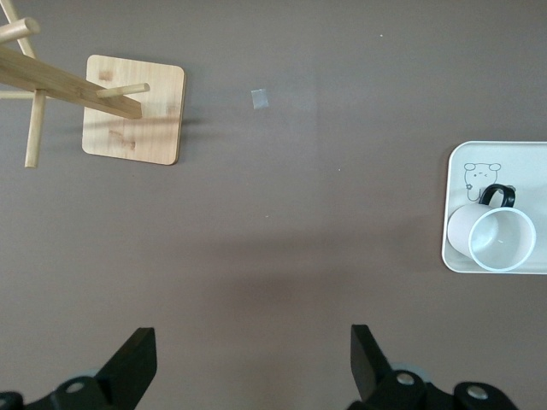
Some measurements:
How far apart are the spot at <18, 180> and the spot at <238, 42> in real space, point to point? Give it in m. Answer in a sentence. My estimate is 0.451 m.
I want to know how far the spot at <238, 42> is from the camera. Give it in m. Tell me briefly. Somewhere near 0.533 m.
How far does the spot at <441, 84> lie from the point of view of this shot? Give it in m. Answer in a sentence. Its depth is about 0.529 m.
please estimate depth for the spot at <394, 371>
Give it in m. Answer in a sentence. The spot at <394, 371> sits about 0.113 m away.
